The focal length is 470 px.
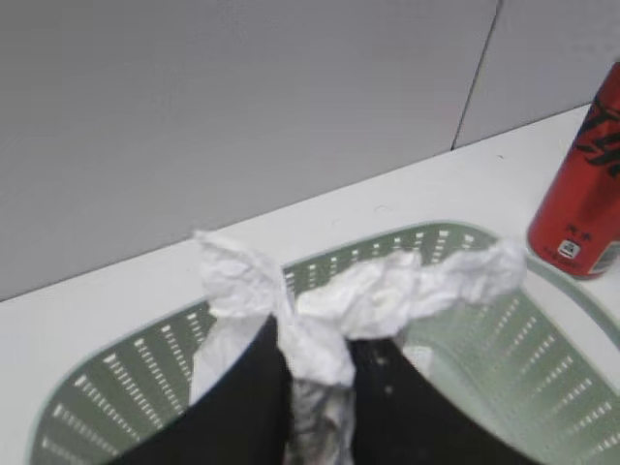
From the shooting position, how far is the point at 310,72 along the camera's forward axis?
301mm

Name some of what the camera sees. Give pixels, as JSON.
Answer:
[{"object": "crumpled white paper wad", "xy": [357, 299]}]

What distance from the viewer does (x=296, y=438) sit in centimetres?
9.8

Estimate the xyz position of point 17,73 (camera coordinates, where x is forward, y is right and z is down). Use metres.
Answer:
(0.222, -0.137, -0.067)

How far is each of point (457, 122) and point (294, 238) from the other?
177 millimetres

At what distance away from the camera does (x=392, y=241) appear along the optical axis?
23.2 cm

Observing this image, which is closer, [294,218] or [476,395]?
[476,395]

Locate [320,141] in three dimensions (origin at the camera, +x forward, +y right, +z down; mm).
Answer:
(348, 5, -56)

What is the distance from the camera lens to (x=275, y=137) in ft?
1.06

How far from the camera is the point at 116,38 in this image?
232 millimetres

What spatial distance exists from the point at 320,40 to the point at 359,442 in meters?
0.24

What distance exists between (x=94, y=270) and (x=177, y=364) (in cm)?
14.0

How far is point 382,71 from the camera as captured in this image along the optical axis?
1.082 feet

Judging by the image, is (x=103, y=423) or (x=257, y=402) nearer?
(x=257, y=402)

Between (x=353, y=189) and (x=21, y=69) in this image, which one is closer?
(x=21, y=69)

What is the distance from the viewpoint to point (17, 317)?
30.1cm

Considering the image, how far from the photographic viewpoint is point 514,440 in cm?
24.5

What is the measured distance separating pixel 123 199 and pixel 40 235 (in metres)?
0.05
